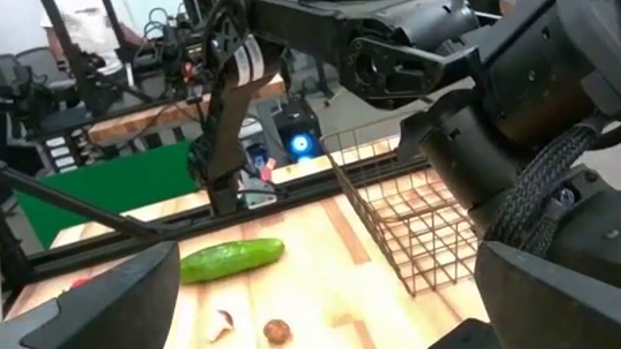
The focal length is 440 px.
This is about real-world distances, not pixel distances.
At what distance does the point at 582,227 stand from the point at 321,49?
0.20 metres

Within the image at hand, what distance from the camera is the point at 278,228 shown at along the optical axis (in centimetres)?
70.3

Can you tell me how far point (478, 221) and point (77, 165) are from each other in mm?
1878

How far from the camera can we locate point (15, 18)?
364.2 cm

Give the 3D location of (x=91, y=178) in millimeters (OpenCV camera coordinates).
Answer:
(-825, 15, 1623)

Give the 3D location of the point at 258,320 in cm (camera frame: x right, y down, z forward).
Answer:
(-6.3, 17.5, 52.0)

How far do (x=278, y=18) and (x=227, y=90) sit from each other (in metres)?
0.17

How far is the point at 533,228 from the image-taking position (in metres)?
0.21

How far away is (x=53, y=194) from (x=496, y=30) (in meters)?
0.67

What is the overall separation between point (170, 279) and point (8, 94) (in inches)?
78.50

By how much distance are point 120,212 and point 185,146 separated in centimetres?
36.3

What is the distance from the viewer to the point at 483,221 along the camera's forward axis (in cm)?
23.5

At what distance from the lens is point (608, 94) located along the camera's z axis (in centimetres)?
17.1

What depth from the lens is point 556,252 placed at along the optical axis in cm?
20.2

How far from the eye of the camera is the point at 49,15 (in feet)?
5.61

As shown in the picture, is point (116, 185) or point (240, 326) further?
point (116, 185)

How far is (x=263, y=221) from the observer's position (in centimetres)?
73.6

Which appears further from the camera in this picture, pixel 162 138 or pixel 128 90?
pixel 128 90

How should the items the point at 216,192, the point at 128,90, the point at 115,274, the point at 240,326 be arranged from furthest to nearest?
the point at 128,90 > the point at 216,192 > the point at 240,326 > the point at 115,274

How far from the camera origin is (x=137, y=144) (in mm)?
1707

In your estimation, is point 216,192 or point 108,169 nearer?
point 216,192

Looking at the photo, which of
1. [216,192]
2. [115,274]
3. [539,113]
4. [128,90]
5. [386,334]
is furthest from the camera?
[128,90]

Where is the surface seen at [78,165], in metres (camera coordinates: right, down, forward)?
(-0.960, -0.039, 1.789)
